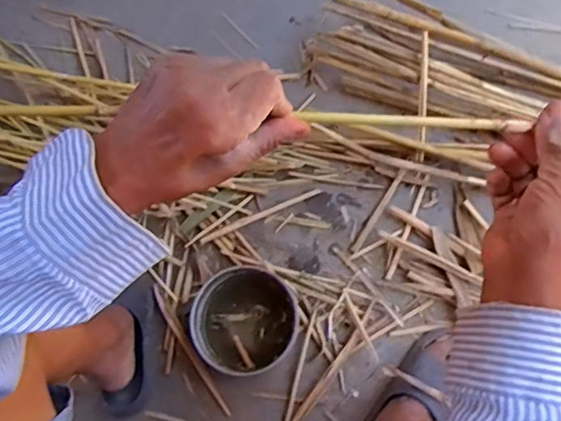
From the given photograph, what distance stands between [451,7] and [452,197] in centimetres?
36.2

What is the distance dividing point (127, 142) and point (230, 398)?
0.627 metres

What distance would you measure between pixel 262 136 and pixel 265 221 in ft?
1.898

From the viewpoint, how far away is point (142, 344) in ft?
2.795

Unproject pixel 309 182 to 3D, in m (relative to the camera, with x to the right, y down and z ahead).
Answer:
(0.050, -0.048, 0.943)

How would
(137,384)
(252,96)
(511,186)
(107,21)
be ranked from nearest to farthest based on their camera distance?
1. (252,96)
2. (511,186)
3. (137,384)
4. (107,21)

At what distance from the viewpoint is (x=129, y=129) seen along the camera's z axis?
33.7 cm

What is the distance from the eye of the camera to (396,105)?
938 mm

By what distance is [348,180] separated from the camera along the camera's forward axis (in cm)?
94.7

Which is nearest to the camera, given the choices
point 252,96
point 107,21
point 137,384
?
point 252,96

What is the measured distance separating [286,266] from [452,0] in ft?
1.893

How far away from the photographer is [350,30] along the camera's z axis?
2.915 ft

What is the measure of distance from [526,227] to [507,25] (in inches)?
30.11

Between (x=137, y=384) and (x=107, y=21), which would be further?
(x=107, y=21)

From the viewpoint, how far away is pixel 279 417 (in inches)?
33.19

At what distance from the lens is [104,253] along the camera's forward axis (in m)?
0.364

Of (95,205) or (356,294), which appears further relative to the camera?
(356,294)

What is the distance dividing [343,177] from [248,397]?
396 millimetres

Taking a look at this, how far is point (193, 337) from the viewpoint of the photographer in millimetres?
848

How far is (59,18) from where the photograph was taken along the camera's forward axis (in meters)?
1.069

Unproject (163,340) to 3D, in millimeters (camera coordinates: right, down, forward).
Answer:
(-192, 212, 893)

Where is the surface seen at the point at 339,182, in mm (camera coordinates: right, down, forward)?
(103, -48, 950)
